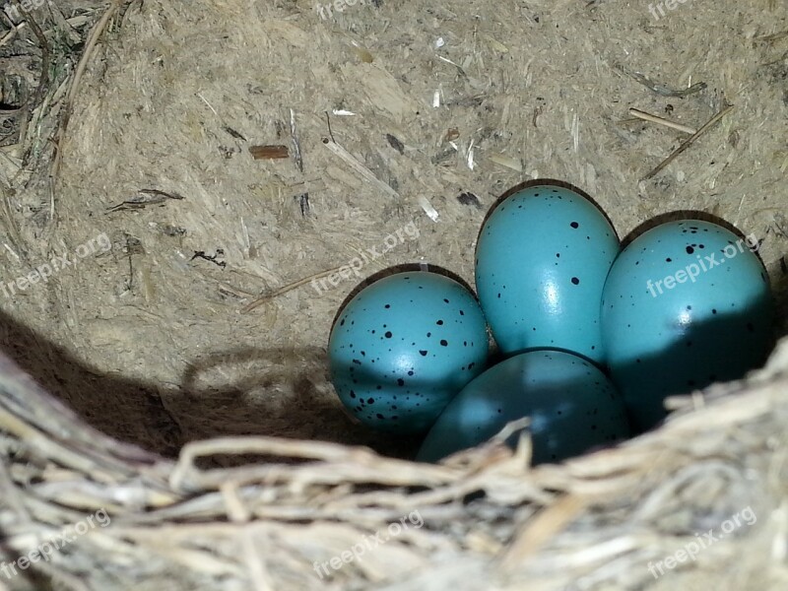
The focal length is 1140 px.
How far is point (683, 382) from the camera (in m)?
0.140
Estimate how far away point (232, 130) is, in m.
0.176
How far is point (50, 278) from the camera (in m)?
0.161
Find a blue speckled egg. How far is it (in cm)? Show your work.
Pixel: (539, 398)
Edge pixels: (436, 422), (622, 398)
Apparent span = √((622 - 436)² + (422 - 398)²) = 188 px
Actual span ≈ 2.3 cm
Depth = focal length × actual span / apparent span = 1140 × 2.3 / 188 = 13.9 cm
